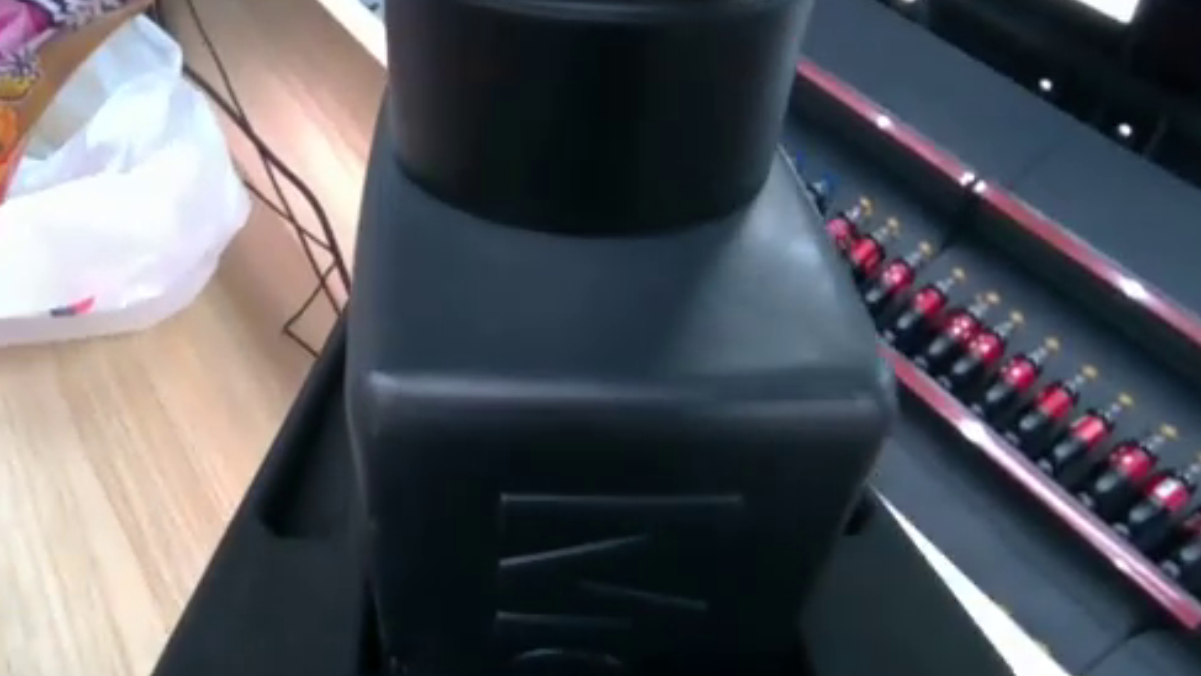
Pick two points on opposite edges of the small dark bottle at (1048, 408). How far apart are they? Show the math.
Actual span ≈ 19.6 cm
Endpoints: (1019, 445), (1075, 376)
Span in pixels = √((1075 - 1019)² + (445 - 376)²) = 89 px
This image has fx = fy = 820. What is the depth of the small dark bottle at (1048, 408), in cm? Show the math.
Distance = focal length × actual span / span in pixels = 820 × 19.6 / 89 = 180.6 cm
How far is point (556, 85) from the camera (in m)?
0.057
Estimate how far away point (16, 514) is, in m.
0.247
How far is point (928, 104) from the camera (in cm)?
220.5
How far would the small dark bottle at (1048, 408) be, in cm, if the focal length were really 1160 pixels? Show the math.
Distance = focal length × actual span / span in pixels = 1160 × 19.6 / 89 = 255.5 cm
